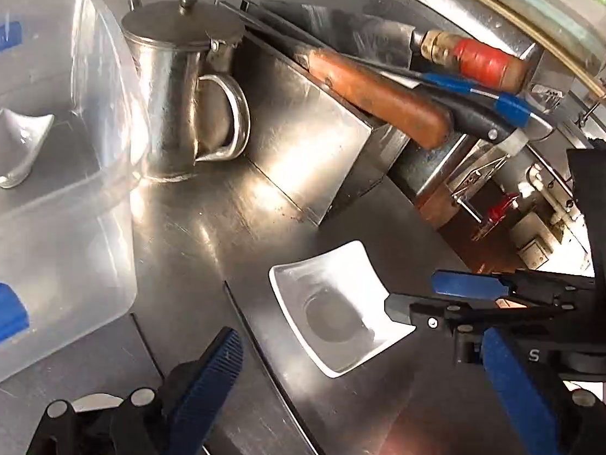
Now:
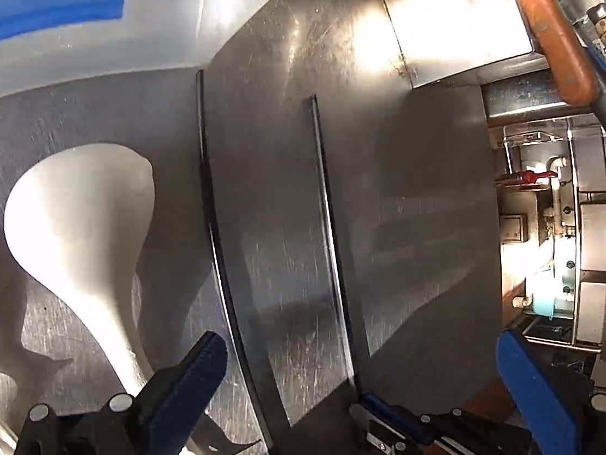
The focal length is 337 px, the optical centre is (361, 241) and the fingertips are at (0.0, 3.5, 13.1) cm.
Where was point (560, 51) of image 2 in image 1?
[394, 109]
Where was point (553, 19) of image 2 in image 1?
[371, 88]
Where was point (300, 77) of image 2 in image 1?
[213, 277]
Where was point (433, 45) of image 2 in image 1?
[308, 176]
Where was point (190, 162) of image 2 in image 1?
[158, 384]
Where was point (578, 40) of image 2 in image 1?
[404, 86]
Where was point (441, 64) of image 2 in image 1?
[323, 188]
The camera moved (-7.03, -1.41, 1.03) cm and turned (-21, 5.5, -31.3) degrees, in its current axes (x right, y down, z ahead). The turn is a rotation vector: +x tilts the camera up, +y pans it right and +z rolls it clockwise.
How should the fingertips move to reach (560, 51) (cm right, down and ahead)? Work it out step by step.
Match in image 1: (394, 109)
Lens distortion: too large to triangulate
Estimated depth ≈ 19.2 cm
Right of the camera ≈ 15.2 cm
Down from the camera ≈ -14.4 cm
Offset = (right, down, depth) - fingertips = (15.2, -14.4, 19.2) - (0.0, 3.5, 13.1) = (15.2, -17.9, 6.1) cm
Is that point where the fingertips would close? no
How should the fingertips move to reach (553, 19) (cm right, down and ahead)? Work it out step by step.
Match in image 1: (371, 88)
Lens distortion: too large to triangulate
Estimated depth ≈ 18.7 cm
Right of the camera ≈ 14.9 cm
Down from the camera ≈ -17.2 cm
Offset = (right, down, depth) - fingertips = (14.9, -17.2, 18.7) - (0.0, 3.5, 13.1) = (14.9, -20.7, 5.6) cm
Is that point where the fingertips would close? no
